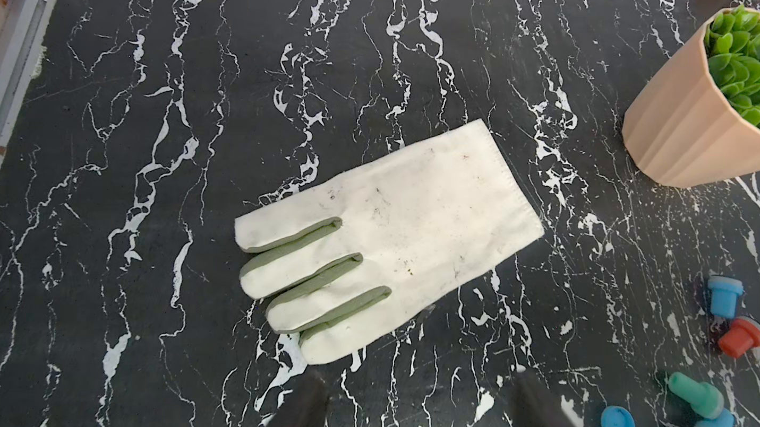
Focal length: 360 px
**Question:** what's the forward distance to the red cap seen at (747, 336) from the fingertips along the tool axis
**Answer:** 173 mm

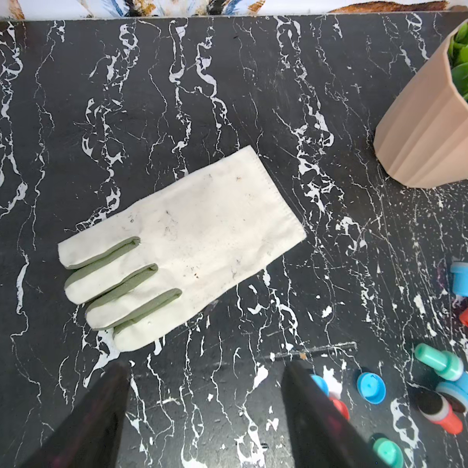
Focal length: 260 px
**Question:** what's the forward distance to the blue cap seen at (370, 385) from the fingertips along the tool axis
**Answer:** 111 mm

